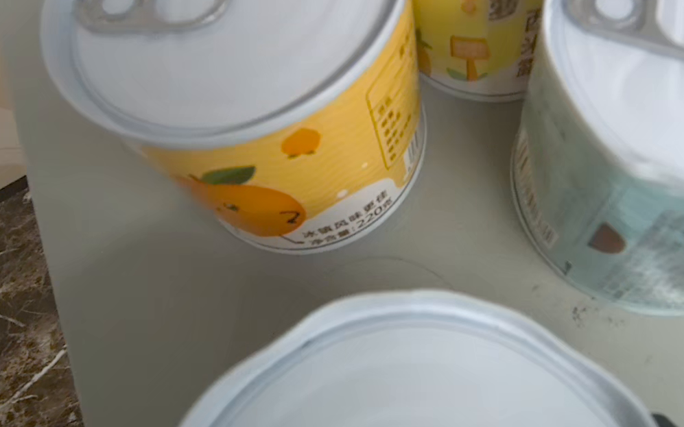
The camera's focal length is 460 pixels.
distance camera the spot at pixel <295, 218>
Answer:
11.9 cm
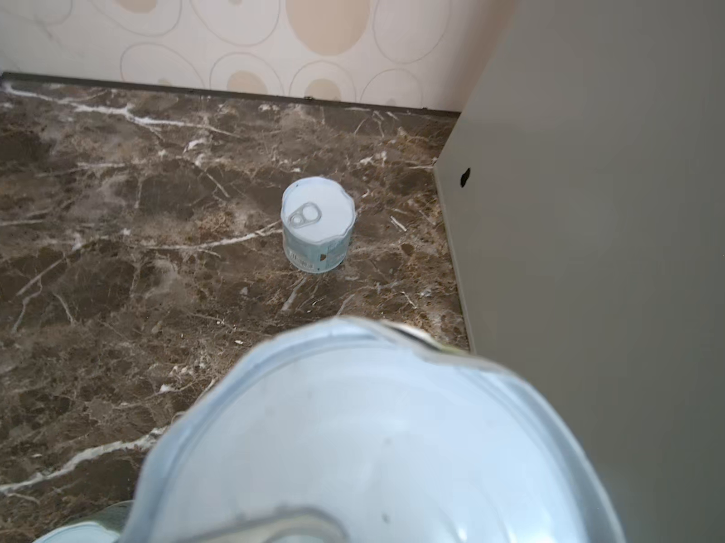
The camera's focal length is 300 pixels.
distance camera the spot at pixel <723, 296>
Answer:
13.5 cm
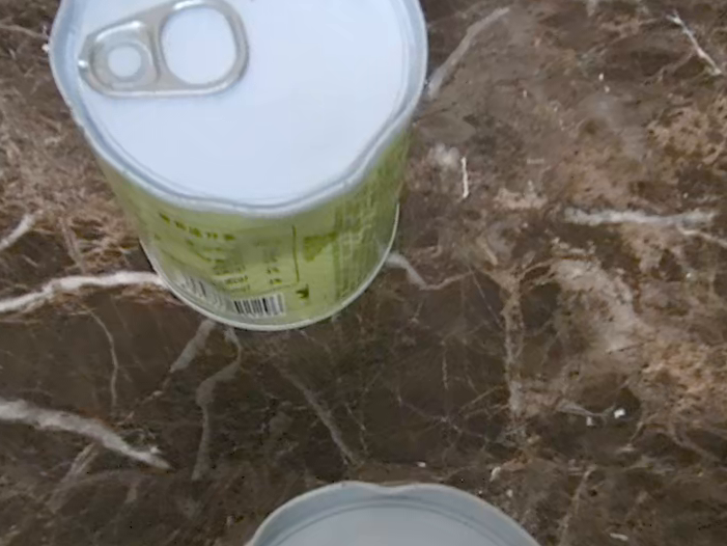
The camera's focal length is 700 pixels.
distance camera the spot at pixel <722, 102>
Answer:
23.2 cm
